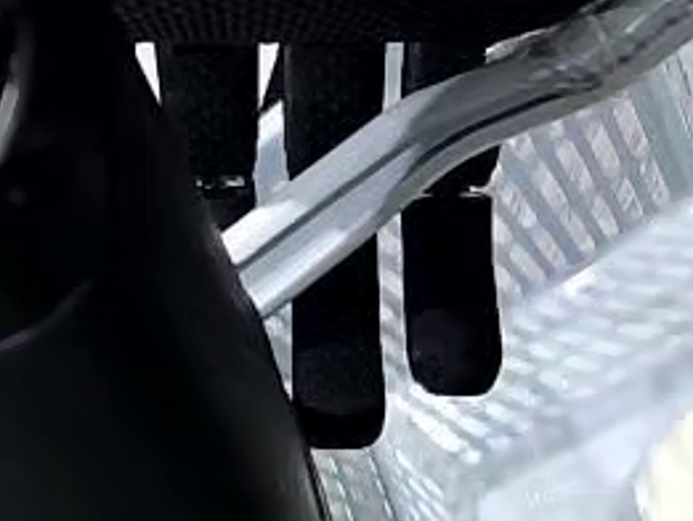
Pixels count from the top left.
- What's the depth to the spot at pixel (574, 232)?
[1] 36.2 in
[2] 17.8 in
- [2]
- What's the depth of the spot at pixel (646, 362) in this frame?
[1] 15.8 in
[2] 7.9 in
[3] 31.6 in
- [1]
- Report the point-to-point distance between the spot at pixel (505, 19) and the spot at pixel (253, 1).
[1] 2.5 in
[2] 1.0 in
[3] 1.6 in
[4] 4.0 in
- [2]
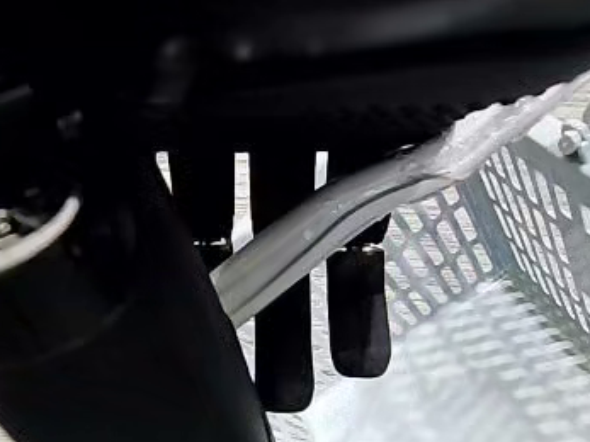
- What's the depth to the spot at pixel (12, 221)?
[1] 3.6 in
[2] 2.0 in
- [2]
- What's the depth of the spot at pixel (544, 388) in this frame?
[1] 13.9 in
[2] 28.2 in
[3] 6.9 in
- [1]
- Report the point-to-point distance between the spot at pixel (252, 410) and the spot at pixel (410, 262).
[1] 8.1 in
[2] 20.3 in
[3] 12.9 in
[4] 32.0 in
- [3]
